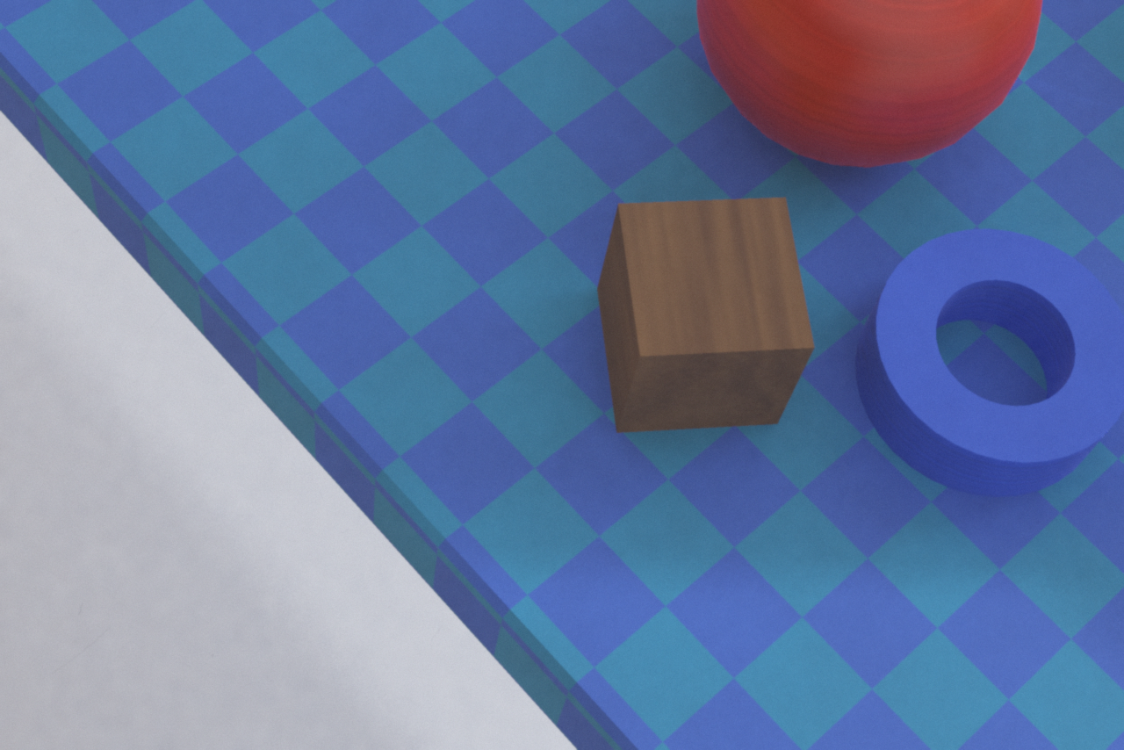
<question>Quick one: depth of the cube seen at (x=702, y=313)? Measure in m. Leave out the unit.</question>
<answer>0.390</answer>
<question>depth from camera for the spot at pixel (x=1093, y=396)
Measure in m. Leave out the unit.</question>
<answer>0.412</answer>
<question>What depth does the camera see the spot at pixel (x=191, y=235) at? Measure in m. Leave out the unit.</question>
<answer>0.428</answer>
<question>Give the depth of the spot at pixel (x=1013, y=483) relative to the camera. Measure in m. Leave out the unit.</question>
<answer>0.413</answer>
<question>Please compute the straight-line distance between the spot at pixel (x=191, y=235) and the cube seen at (x=702, y=313). Measure in m. Leave out the unit.</question>
<answer>0.122</answer>
<question>What's the z-distance of the spot at pixel (x=404, y=241) from the camera? Measure in m. Leave out the unit.</question>
<answer>0.434</answer>
